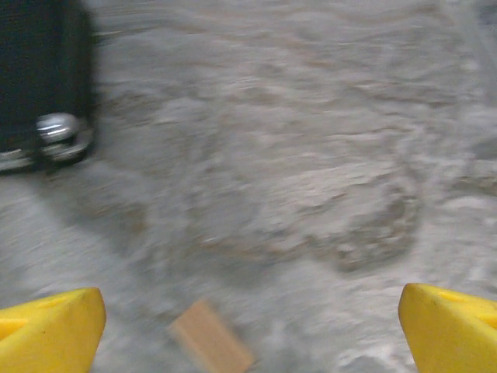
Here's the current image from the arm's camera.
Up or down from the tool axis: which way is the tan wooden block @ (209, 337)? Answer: down
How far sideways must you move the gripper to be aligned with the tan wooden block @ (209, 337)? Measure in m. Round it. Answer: 0.03 metres to the left
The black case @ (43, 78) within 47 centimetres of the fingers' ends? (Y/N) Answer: Y
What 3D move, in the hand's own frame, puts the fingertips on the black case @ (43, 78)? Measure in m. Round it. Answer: 0.17 metres to the left; 0.05 metres up; 0.19 metres forward
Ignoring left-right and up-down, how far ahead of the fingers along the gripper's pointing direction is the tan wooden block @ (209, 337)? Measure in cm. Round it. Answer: 8 centimetres
